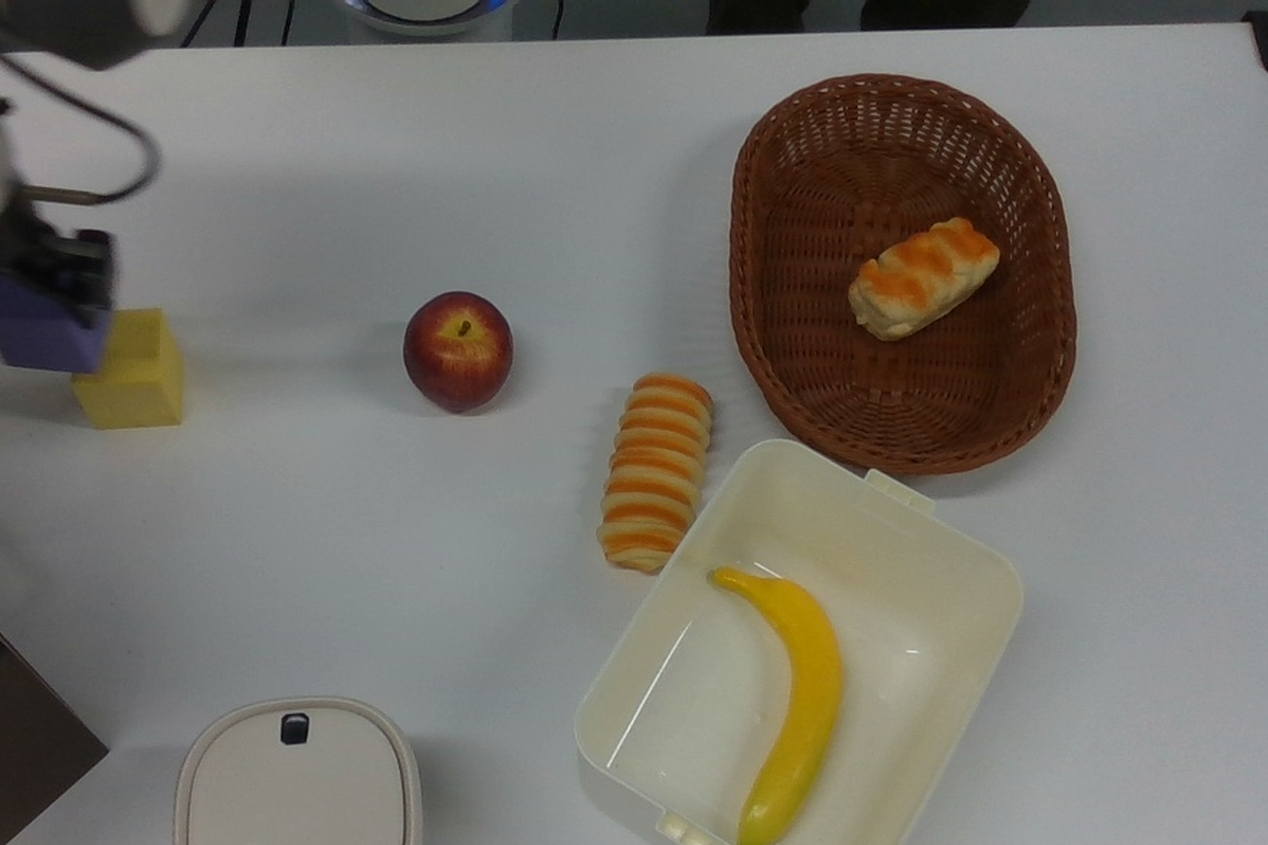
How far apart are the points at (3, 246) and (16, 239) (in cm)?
1.0
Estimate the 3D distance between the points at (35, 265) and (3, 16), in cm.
19.7
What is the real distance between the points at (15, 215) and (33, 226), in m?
0.023
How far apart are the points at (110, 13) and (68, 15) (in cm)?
1.8
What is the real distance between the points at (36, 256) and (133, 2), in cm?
21.5
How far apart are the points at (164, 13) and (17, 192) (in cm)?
16.2
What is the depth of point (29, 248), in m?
0.732
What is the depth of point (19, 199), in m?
0.699
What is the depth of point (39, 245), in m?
0.732
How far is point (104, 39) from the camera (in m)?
0.581
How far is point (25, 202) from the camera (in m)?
0.705
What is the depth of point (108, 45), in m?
0.586
